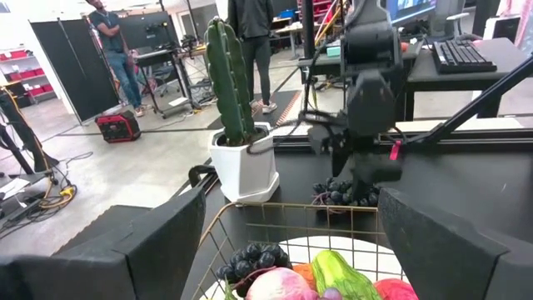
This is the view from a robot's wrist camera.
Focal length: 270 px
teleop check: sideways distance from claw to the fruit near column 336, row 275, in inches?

Estimate: 2.4 in right.

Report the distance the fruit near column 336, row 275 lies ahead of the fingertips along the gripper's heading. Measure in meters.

0.125 m more.

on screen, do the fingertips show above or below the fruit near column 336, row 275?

The fingertips appear above the fruit near column 336, row 275 in the photo.

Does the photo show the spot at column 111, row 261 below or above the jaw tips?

The spot at column 111, row 261 appears below the jaw tips in the photo.

